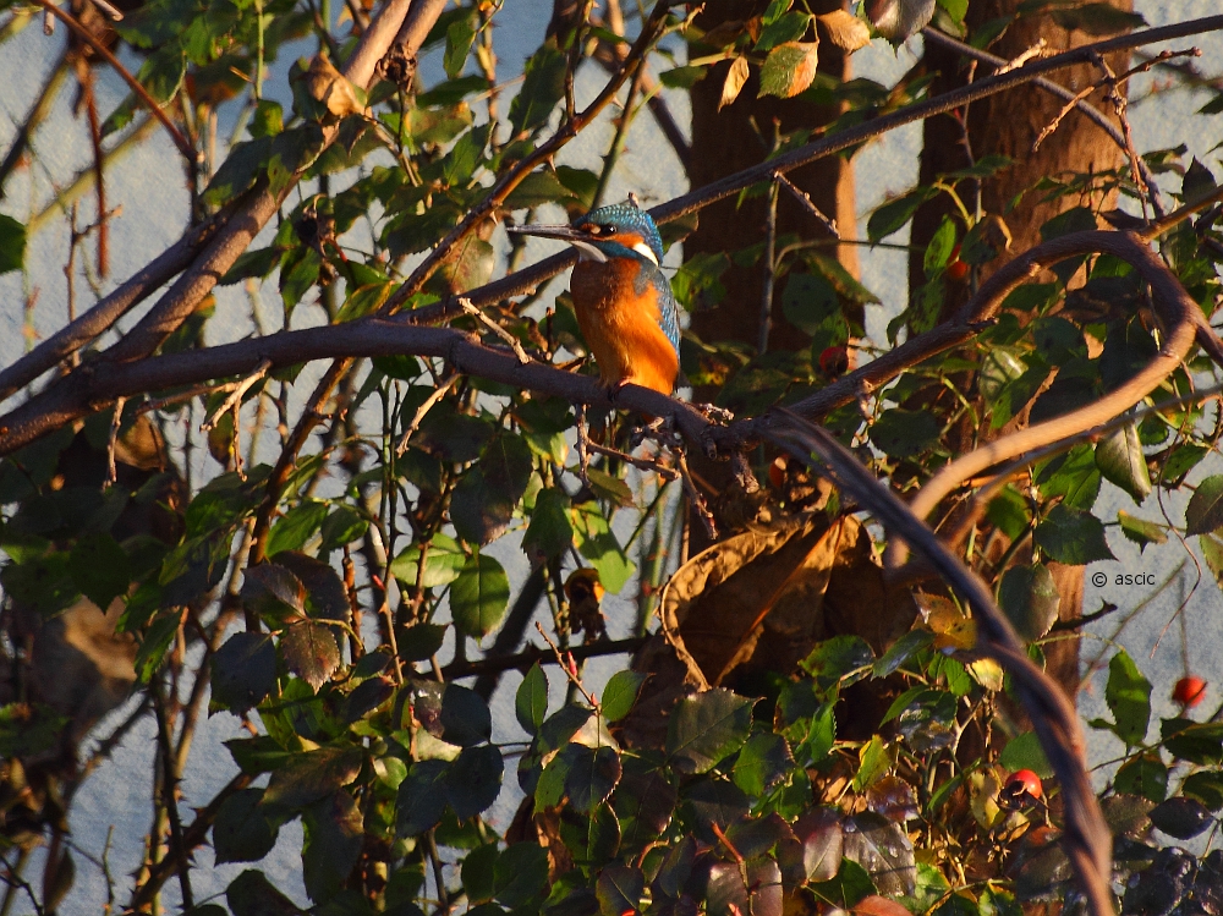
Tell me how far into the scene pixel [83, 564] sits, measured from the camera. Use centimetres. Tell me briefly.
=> Roughly 92.7cm.
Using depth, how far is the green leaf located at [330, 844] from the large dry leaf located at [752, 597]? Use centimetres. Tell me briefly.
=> The distance is about 26.0cm.
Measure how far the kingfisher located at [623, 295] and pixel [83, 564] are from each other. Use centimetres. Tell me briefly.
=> Just about 34.3cm.
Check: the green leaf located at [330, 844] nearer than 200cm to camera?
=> Yes.
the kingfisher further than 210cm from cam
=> No.
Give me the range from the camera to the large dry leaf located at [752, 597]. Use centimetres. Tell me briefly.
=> Estimated at 95.8cm.
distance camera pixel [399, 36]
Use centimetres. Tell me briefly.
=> Its depth is about 96.7cm.
